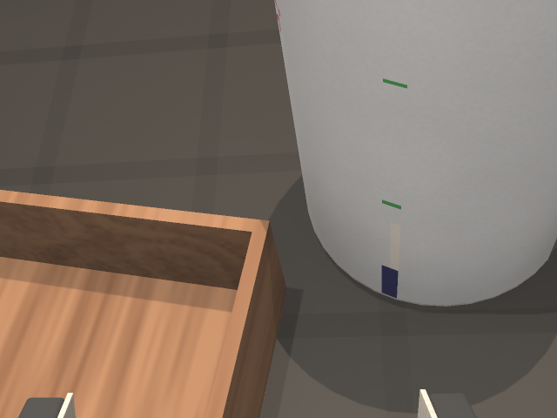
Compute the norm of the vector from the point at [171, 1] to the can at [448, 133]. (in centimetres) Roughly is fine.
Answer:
Straight line: 16 cm.
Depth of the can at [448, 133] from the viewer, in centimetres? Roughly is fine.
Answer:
It's about 11 cm away.
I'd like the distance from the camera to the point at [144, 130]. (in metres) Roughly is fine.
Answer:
Somewhere near 0.22 m.
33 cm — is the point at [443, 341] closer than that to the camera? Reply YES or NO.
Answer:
YES
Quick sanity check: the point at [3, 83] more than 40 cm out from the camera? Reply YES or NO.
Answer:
NO
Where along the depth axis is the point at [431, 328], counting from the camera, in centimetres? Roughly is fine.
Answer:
Depth: 17 cm.
